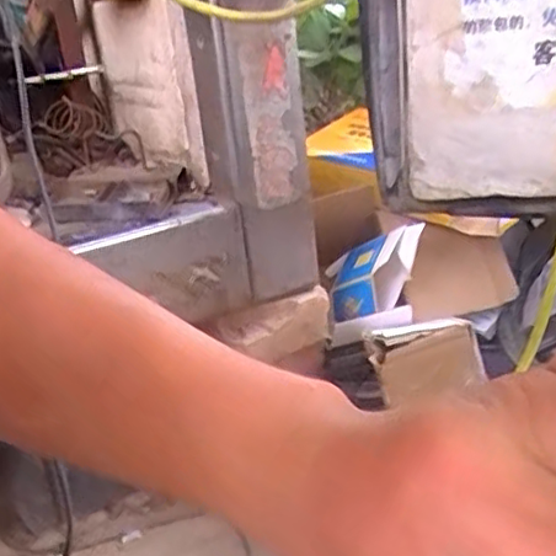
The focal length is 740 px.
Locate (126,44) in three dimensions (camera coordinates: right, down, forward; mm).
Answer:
(-157, -239, 776)

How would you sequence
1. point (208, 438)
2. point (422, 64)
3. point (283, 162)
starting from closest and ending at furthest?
point (208, 438) → point (422, 64) → point (283, 162)

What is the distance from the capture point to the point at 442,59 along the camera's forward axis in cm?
50.8

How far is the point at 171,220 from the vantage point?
0.65 m

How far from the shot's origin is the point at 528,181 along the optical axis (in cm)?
51.8

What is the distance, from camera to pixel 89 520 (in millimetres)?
765

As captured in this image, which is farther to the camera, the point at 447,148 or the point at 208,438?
the point at 447,148

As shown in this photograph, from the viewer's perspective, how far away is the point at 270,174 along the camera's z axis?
0.69 m

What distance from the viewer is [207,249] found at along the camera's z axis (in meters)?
0.68

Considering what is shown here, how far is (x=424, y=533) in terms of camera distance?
6.00 inches

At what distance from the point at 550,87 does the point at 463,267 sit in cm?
33.6

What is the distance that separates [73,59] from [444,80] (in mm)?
444

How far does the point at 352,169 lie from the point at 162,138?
212 mm

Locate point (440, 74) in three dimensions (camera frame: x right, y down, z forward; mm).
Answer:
(109, -136, 512)

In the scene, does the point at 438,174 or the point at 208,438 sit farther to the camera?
the point at 438,174

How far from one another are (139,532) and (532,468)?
2.128 feet

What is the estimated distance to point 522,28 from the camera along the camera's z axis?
19.34 inches

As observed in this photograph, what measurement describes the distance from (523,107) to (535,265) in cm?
40.4

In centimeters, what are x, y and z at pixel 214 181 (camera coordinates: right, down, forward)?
(-5.9, -8.9, 69.5)

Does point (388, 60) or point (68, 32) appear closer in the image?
point (388, 60)

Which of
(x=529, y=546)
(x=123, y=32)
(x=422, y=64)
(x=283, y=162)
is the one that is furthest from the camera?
(x=123, y=32)

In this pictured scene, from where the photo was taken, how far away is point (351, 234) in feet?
2.91

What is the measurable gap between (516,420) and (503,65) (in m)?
0.39
